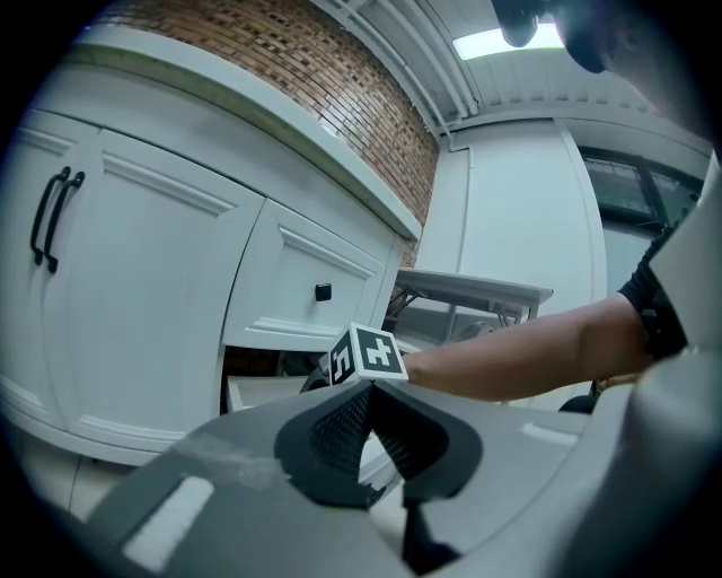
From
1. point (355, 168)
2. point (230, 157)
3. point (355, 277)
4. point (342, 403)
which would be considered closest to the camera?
point (342, 403)

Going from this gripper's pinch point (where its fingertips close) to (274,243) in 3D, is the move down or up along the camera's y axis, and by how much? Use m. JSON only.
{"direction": "up", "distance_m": 0.123}

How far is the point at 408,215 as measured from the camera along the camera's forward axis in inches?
15.08

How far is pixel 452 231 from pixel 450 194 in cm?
34.8

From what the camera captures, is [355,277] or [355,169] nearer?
[355,169]

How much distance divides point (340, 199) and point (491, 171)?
56.84 inches

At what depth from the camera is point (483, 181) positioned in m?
1.002

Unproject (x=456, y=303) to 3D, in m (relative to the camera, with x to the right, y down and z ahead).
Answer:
(0.489, 0.066, 0.836)

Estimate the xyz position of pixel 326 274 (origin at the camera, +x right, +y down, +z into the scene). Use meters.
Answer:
(-0.066, -0.028, 0.300)

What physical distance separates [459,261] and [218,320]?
1.206 m

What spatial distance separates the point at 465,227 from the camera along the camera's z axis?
3.418ft

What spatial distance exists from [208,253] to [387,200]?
323 millimetres

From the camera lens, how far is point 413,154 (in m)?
1.066

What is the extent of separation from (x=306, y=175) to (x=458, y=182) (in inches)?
55.60

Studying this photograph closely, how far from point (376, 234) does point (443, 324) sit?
2.794 ft

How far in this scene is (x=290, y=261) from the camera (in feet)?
0.824

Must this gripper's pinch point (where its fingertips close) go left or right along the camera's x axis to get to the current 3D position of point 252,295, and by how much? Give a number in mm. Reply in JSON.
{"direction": "left", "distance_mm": 168}

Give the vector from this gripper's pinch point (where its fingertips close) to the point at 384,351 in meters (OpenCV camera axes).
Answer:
(0.014, 0.014, 0.071)

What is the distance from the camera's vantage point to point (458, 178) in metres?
1.136

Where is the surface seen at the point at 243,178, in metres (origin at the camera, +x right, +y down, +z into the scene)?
(-0.164, -0.153, 0.179)

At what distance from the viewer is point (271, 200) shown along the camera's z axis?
211 millimetres

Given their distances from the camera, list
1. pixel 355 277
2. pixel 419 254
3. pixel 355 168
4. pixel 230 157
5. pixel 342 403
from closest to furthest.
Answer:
pixel 342 403 < pixel 230 157 < pixel 355 168 < pixel 355 277 < pixel 419 254

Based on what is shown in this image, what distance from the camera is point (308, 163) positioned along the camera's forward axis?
0.774 ft

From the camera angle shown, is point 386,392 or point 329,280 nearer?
point 386,392

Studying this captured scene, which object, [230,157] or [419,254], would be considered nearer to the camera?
[230,157]

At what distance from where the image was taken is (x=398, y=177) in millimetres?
1002

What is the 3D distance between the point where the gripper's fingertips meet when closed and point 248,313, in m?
0.206
